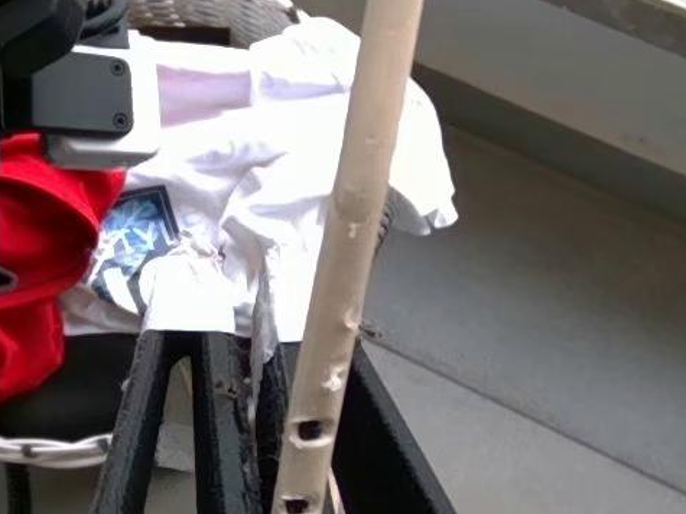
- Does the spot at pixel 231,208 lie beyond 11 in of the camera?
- yes
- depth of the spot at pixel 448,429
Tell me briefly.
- About 34.4 in.
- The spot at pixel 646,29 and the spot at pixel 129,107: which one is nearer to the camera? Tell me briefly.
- Should be the spot at pixel 129,107.
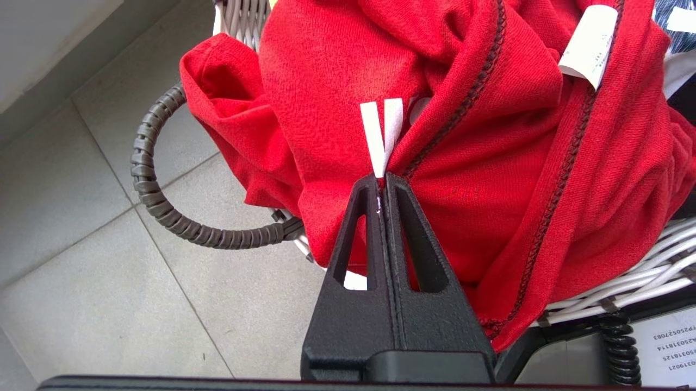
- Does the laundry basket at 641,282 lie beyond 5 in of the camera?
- yes
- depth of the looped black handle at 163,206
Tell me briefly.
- About 7.9 in.
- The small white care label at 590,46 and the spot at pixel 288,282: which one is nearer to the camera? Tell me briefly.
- Should be the small white care label at 590,46.
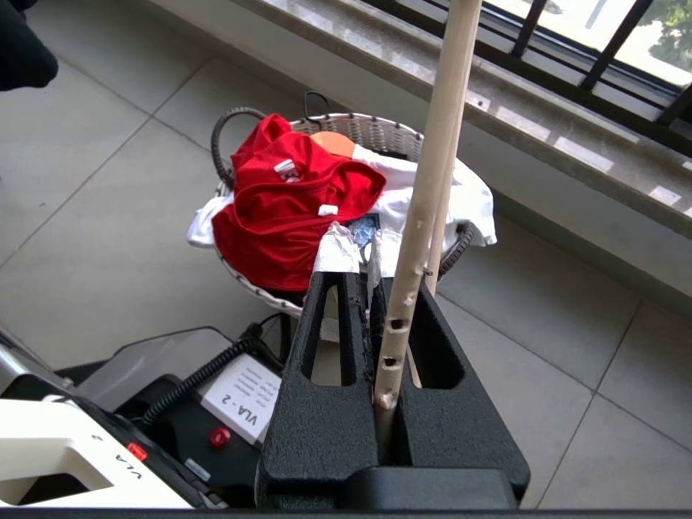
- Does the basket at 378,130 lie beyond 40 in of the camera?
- no
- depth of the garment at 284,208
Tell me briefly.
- About 24.5 in.
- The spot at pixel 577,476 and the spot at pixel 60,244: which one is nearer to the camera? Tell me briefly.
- Should be the spot at pixel 577,476.
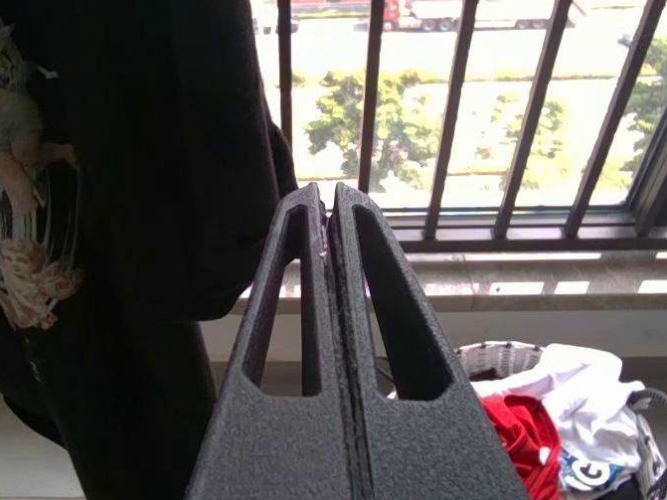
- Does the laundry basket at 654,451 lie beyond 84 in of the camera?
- no
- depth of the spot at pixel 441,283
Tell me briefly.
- About 46.5 in.
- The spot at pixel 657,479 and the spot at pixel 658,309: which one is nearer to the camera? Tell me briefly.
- Should be the spot at pixel 657,479.
